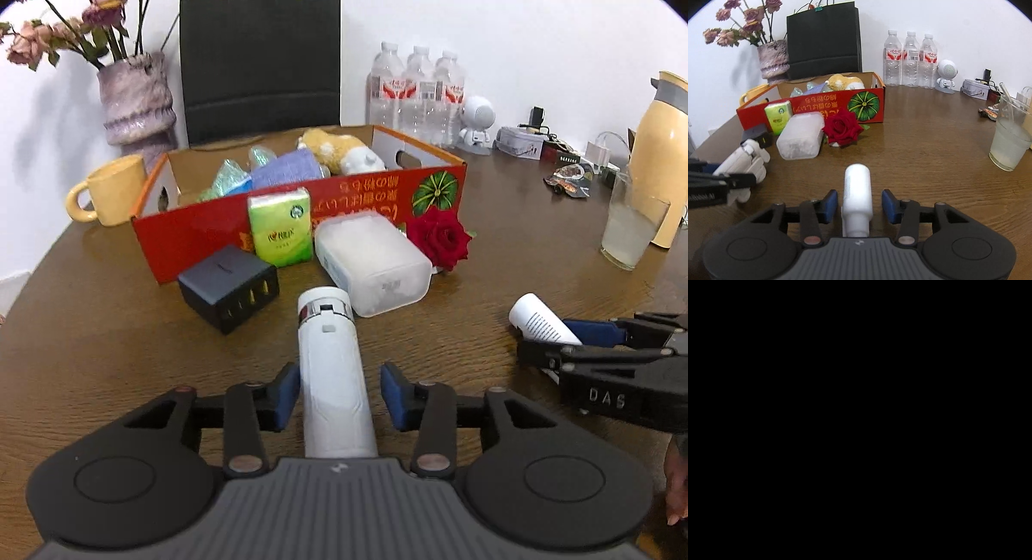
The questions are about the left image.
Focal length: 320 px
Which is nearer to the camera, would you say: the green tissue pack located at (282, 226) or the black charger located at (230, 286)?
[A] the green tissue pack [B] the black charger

B

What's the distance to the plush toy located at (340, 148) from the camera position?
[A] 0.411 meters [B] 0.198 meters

A

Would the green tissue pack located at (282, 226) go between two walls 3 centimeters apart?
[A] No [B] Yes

A

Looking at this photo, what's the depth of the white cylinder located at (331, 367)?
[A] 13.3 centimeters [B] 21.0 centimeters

A

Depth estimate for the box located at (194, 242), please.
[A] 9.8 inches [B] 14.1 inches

A

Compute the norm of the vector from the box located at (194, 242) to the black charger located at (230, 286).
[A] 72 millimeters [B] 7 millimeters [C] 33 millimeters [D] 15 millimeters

A

